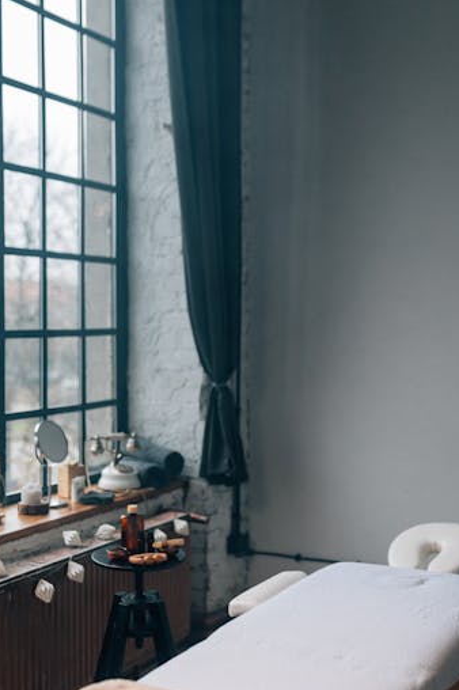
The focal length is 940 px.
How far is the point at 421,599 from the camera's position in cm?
249

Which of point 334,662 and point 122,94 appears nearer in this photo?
point 334,662

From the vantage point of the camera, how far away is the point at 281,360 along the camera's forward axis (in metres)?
4.29

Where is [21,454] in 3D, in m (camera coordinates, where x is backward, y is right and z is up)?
(-3.53, -0.79, -0.41)

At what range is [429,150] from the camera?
398 cm

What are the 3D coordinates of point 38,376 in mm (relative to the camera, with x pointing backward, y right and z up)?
(-3636, -742, -124)

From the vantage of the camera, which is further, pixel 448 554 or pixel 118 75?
pixel 118 75

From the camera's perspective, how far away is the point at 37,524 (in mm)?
3170

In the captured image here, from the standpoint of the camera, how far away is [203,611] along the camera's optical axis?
4.09 metres

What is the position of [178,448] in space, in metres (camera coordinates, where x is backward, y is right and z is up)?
(-4.13, -0.22, -0.46)

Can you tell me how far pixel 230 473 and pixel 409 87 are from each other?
179 cm

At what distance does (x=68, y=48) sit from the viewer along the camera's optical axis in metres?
3.83

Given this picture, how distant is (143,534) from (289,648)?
3.25 ft

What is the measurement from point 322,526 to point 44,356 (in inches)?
58.6

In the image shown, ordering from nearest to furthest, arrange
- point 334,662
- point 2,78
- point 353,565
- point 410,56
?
point 334,662, point 353,565, point 2,78, point 410,56

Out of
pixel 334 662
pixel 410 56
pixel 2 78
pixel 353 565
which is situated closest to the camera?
pixel 334 662

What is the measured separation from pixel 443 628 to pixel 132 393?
2217mm

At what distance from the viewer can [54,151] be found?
3728 mm

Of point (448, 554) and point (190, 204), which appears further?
point (190, 204)

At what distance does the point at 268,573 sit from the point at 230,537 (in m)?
0.28

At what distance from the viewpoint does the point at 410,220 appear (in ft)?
13.2

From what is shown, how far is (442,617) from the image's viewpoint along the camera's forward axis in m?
2.34

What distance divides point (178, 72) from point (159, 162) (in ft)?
1.36
